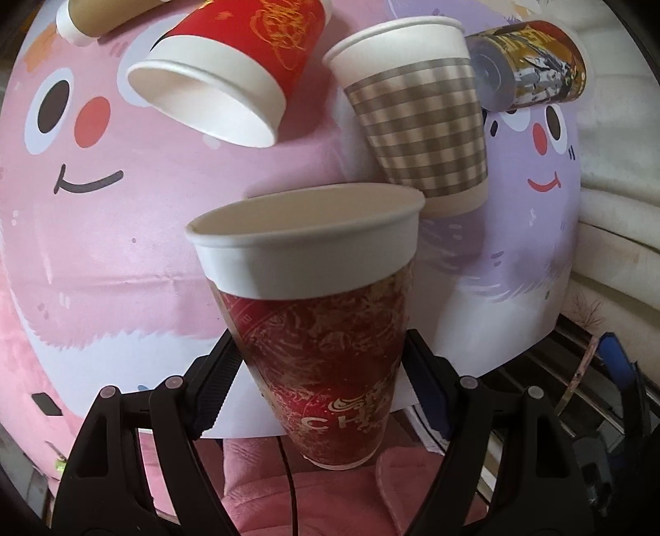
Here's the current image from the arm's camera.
Depth reading at the point at <141, 318>? Measure in cm. Leave out the unit. -> 17.1
Would you say the point at <443, 284> sits under 46 cm away from the camera? -> Yep
Tell me the distance from the camera to the point at <233, 152>. Measure in cm. Leave out the unit. -> 15.5
Using depth, how far is the point at <168, 187> from the point at <141, 318>? Measure in cm. Leave out the unit. -> 11.2
Tell me if the point at <168, 187> is nearer to the camera than 9 cm. -> Nope
How far off is the point at <128, 151> from whoever took this picture? Measure in cm. Leave out the unit. -> 13.3
